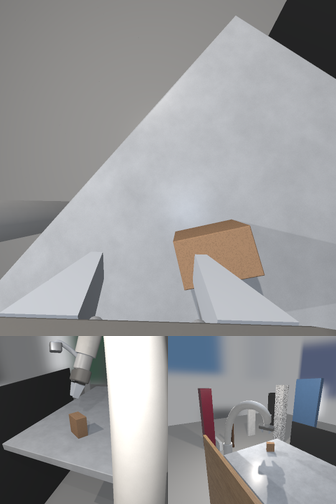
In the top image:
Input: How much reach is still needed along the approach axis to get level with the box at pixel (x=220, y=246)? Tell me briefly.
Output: About 7.2 centimetres.
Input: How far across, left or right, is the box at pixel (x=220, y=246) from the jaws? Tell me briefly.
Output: That's 6.2 centimetres to the right.
